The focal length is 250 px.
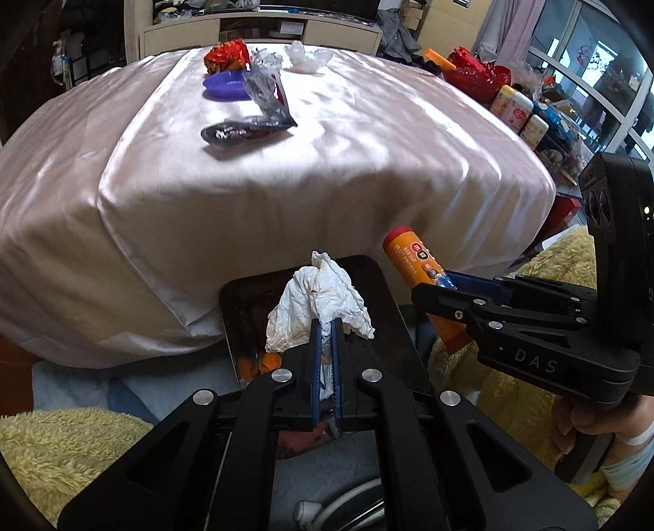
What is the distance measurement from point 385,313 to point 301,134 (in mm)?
217

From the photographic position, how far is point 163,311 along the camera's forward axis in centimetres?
21.7

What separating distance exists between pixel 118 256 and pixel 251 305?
0.476 ft

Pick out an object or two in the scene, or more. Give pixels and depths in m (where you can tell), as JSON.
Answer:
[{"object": "dark bin", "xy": [380, 286], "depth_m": 0.299}, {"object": "tube", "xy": [413, 261], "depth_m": 0.166}, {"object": "clear foil wrapper", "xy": [266, 89]}, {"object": "dark wrapper", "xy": [240, 131], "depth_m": 0.138}, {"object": "purple dish", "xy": [226, 83]}, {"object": "red wrapper", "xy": [226, 54]}]

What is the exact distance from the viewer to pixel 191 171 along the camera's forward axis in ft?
0.42

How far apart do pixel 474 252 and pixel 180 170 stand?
360mm

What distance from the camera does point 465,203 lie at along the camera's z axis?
22.5 centimetres

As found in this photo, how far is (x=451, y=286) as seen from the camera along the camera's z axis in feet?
0.50

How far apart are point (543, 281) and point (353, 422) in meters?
0.17

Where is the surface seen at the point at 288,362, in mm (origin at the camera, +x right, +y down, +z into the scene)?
(-14, 36, 87)

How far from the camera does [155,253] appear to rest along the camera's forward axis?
0.511 feet

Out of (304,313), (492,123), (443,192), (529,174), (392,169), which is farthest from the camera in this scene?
(492,123)

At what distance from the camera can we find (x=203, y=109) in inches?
6.76

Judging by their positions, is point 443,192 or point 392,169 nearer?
point 392,169

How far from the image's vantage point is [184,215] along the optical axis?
14.1 cm

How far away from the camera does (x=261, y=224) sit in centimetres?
17.7

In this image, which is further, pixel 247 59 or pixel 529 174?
pixel 529 174

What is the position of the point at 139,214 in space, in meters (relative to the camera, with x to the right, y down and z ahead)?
(-0.119, -0.031, 0.124)
